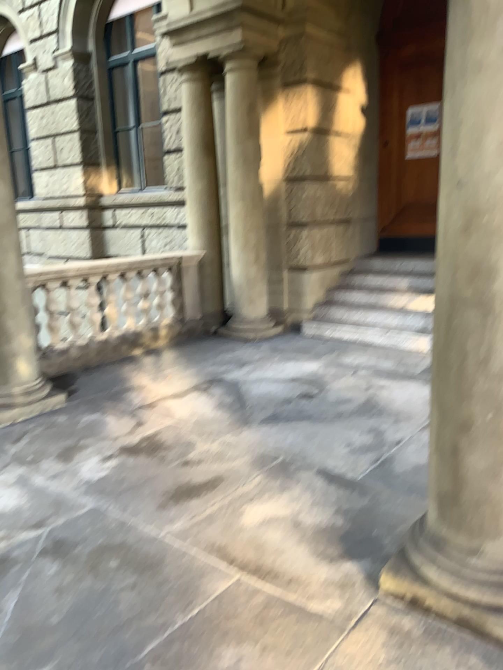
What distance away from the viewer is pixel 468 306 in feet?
5.92

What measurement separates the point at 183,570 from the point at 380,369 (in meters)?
2.95

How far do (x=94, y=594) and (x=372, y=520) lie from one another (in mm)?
1264

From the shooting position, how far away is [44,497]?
115 inches

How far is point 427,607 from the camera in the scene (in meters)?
2.01

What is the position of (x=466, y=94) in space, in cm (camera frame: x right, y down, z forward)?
(66, -72, 171)

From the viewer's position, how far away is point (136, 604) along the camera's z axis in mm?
2102

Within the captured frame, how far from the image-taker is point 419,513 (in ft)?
8.65

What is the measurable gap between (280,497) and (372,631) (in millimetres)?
957

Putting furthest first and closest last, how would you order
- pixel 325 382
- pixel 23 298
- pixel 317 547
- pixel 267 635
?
pixel 325 382
pixel 23 298
pixel 317 547
pixel 267 635

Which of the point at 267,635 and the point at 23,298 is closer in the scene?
the point at 267,635

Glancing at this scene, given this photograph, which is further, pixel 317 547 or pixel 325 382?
pixel 325 382

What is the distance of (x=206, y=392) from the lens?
4473 millimetres

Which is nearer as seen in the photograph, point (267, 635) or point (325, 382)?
point (267, 635)

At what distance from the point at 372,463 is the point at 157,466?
1.24 m

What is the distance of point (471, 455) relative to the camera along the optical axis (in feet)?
6.13

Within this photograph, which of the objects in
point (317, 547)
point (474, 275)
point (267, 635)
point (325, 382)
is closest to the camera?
point (474, 275)

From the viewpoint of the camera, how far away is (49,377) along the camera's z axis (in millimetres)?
4910

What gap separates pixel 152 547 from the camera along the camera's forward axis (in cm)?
246

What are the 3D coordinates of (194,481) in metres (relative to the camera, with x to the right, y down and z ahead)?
(-0.31, 0.84, 3.04)

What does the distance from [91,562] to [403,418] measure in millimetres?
2280

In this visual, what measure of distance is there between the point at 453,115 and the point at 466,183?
9.1 inches

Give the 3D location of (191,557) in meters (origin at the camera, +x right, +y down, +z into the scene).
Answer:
(-0.25, 0.99, 2.38)
